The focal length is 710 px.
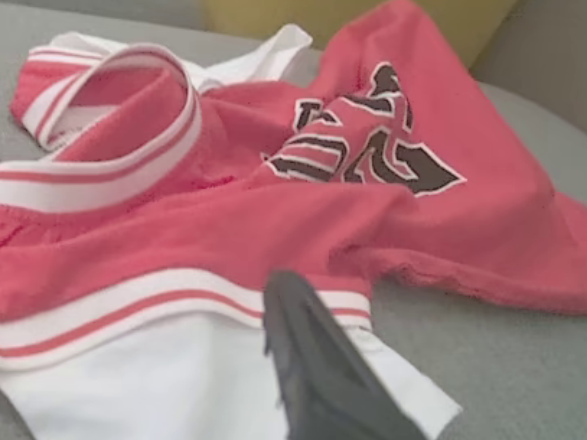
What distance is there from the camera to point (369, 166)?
35.9 cm

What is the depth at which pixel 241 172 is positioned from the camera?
32.1 centimetres

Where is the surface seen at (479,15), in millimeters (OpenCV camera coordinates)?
(193, -220, 824)

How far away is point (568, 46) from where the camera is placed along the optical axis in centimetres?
84.0

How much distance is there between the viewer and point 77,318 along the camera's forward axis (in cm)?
21.2

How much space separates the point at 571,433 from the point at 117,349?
20.1 cm

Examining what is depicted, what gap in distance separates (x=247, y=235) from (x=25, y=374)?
0.100m

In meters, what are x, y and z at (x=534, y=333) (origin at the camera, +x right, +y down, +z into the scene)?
(0.108, 0.053, 0.357)

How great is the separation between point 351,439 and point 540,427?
0.255m

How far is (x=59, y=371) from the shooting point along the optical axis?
0.653ft

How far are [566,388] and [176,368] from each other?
7.74 inches

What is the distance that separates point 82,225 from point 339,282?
3.91 inches

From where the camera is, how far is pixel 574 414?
1.072 ft

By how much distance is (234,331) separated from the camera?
24.1 centimetres

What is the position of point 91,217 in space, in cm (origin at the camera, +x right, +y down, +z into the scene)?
(-7.3, -0.1, 24.8)

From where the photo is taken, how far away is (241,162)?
326mm

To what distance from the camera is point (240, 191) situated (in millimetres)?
278
